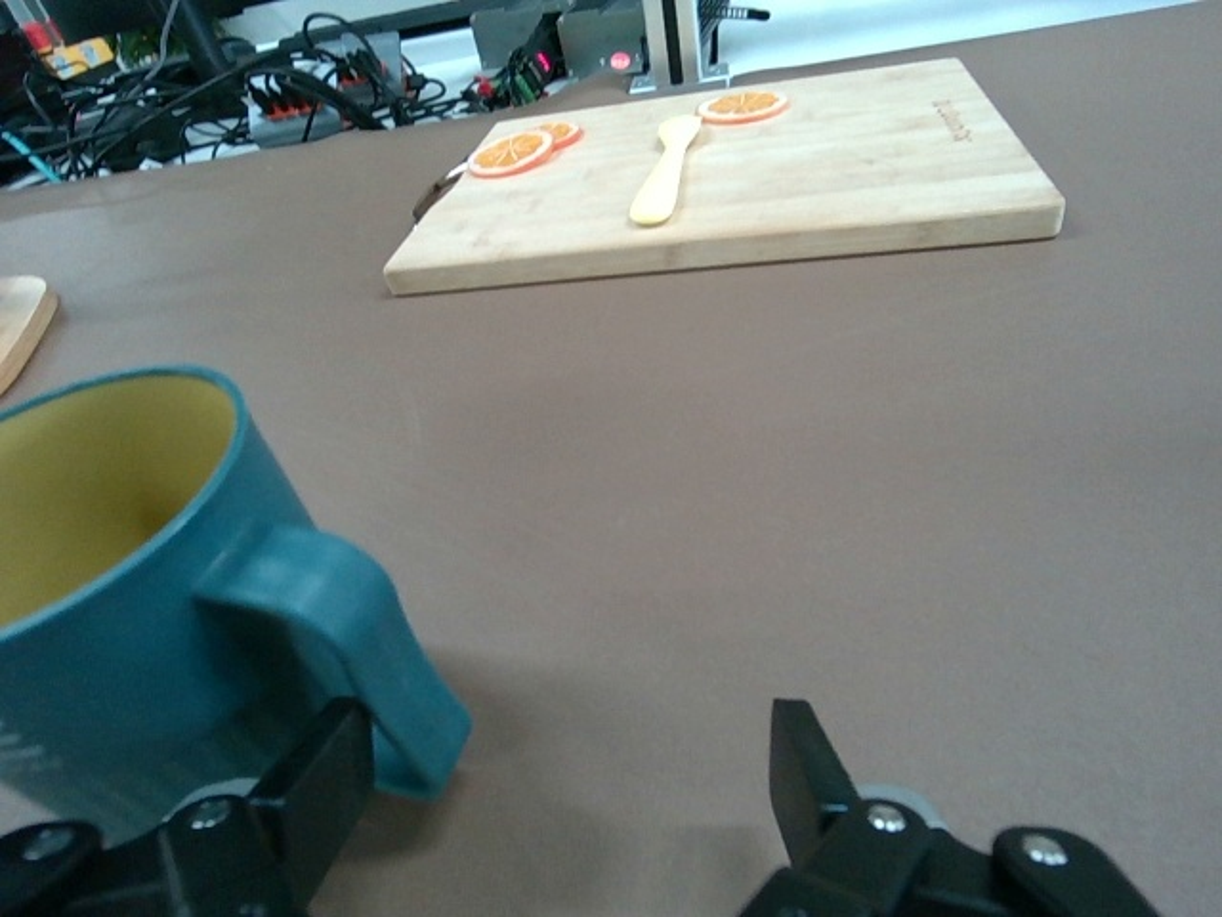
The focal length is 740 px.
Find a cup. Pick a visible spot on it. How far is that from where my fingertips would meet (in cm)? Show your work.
Where the fingertips would meet: at (570, 746), depth ≈ 16.4 cm
Cup: at (184, 619), depth ≈ 12.8 cm
Forward = object depth - fingertip depth = 12.8 - 16.4 = -3.6 cm
Right of the fingertips ≈ -6.5 cm
Down from the fingertips ≈ -3.5 cm
Total distance = sqrt(forward^2 + right^2 + down^2) = sqrt((-3.6)^2 + (-6.5)^2 + (-3.5)^2) = 8.2 cm
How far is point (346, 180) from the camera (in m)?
0.574
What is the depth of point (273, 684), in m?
0.147
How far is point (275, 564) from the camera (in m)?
0.132
